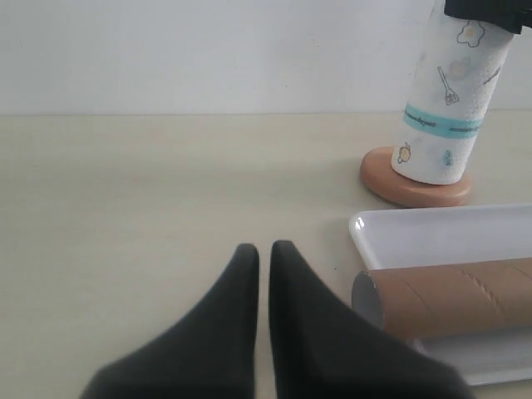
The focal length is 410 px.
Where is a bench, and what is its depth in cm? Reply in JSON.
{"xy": [125, 183], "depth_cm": 49.1}
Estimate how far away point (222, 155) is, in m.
0.561
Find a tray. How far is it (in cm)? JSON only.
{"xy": [416, 229], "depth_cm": 43.7}
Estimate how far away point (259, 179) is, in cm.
51.3
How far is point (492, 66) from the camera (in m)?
0.388
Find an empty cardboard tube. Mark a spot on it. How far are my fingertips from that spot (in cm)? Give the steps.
Where the fingertips would meet: pixel (270, 290), depth: about 12.0 cm
Empty cardboard tube: pixel (449, 295), depth: about 29.4 cm
Forward = object depth - fingertip depth = 29.4 - 12.0 = 17.4 cm
Right of the fingertips: about 13.0 cm
Down from the fingertips: about 5.0 cm
Distance = sqrt(forward^2 + right^2 + down^2) = sqrt(17.4^2 + 13.0^2 + 5.0^2) = 22.3 cm
